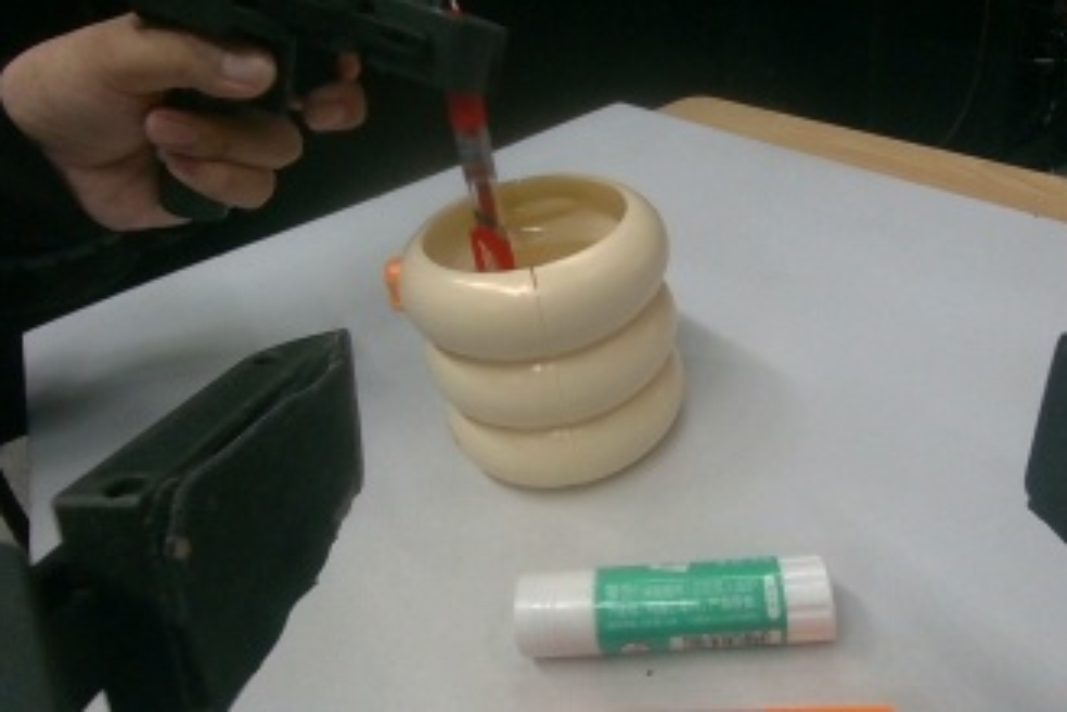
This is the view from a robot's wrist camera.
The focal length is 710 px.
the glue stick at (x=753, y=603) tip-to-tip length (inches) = 4
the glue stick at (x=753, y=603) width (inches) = 1
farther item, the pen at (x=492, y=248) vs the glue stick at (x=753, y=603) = pen
